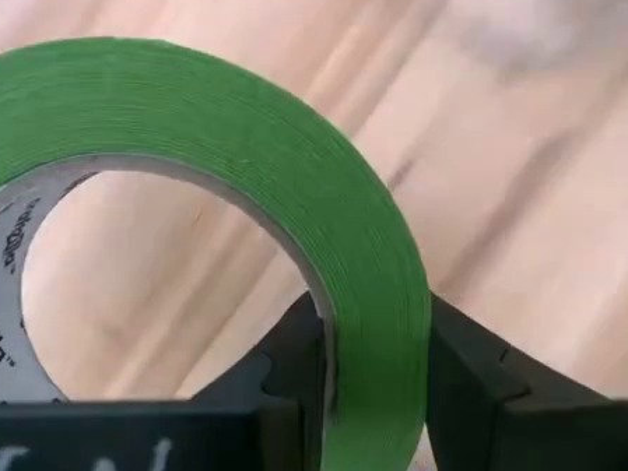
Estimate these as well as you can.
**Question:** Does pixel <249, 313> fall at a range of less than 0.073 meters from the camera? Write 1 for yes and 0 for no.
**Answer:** 0

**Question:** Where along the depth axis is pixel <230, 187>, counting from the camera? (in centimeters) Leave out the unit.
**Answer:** 8.3

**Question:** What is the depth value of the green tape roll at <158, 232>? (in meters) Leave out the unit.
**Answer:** 0.184

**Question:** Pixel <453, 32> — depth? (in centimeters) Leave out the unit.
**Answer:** 17.2

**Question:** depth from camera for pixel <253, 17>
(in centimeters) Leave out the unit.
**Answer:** 18.1

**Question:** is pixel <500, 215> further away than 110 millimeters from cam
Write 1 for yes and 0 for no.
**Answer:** 1

